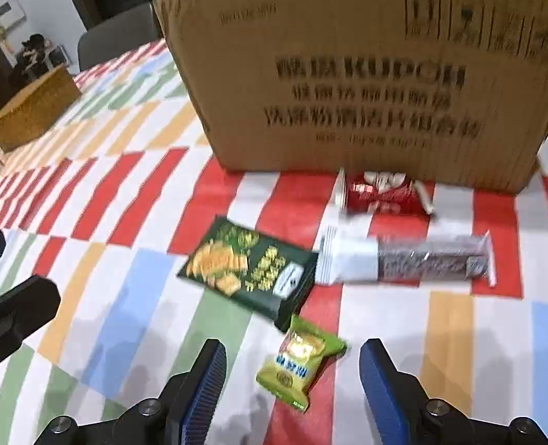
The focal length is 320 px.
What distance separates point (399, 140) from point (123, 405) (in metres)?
0.236

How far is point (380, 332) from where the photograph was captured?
0.500ft

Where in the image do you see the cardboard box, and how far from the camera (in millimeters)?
[370,74], 152 millimeters

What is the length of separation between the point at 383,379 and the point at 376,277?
0.273ft

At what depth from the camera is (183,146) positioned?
0.302 metres

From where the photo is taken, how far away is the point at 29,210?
335mm

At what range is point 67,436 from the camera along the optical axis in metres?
0.056

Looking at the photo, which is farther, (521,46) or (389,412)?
(521,46)

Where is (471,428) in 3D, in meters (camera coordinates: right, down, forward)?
(0.050, 0.051, 0.057)

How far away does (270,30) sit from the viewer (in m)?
0.146

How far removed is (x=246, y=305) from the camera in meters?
0.170

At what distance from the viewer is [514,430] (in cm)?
5.4

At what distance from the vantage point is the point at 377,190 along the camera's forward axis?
0.616 feet

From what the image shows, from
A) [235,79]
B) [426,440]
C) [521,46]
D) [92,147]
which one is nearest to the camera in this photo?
[426,440]

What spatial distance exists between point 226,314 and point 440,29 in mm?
192

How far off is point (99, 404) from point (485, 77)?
295 millimetres

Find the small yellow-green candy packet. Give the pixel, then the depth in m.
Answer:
(300, 363), 0.140 m

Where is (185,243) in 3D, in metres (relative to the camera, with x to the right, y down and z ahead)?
(-0.063, 0.014, 0.222)

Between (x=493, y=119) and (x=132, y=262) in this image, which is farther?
(x=132, y=262)
